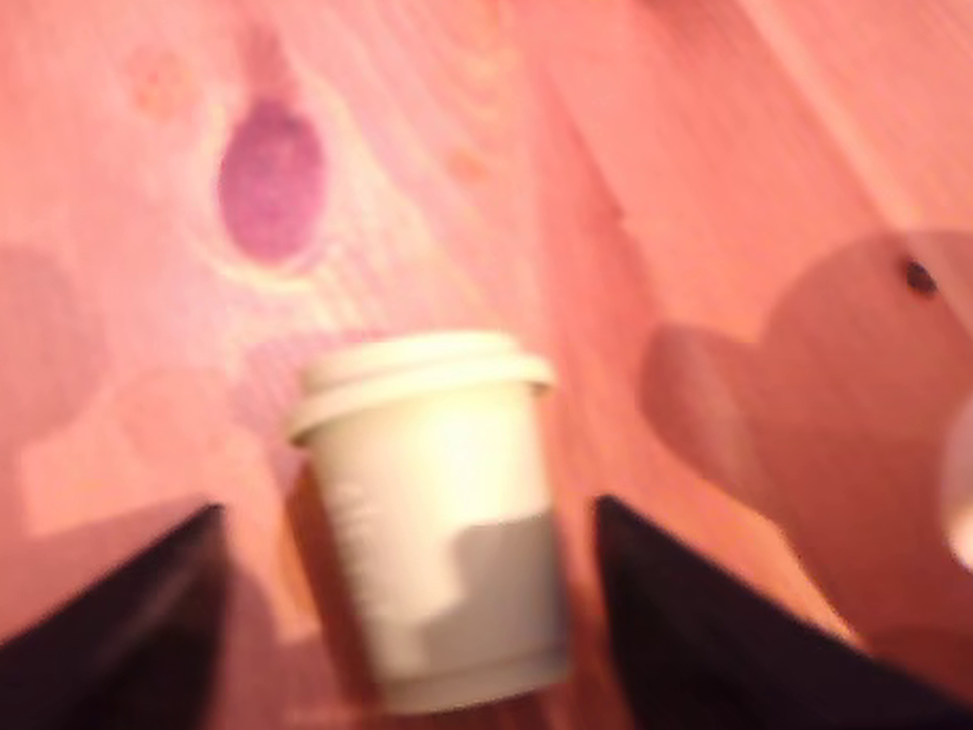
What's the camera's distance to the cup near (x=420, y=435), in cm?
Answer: 11.3 centimeters.
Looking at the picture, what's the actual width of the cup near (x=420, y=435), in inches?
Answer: 1.1 inches.
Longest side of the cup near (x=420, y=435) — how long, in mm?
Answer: 43 millimeters.
